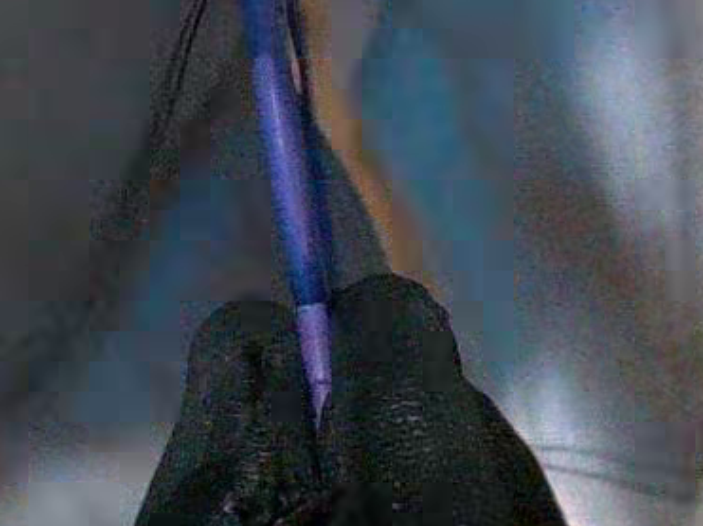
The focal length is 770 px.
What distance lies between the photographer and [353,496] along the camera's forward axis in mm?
65

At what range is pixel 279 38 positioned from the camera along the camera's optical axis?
0.310 ft

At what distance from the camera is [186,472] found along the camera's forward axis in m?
0.06

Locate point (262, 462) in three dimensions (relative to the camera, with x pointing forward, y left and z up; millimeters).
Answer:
(65, 8, -17)

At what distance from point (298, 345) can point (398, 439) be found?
21 millimetres

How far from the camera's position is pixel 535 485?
66 millimetres

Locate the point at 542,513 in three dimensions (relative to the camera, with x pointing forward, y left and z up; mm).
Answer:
(65, -16, -21)

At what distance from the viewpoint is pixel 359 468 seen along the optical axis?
6.7cm

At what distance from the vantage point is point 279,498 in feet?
0.20

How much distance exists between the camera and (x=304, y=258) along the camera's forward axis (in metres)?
0.08

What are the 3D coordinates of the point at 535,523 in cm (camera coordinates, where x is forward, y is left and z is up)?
(6.4, -1.5, -2.1)

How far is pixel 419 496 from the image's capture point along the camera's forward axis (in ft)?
0.20

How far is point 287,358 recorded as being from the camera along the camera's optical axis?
0.08 metres

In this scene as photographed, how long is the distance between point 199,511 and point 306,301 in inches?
1.20
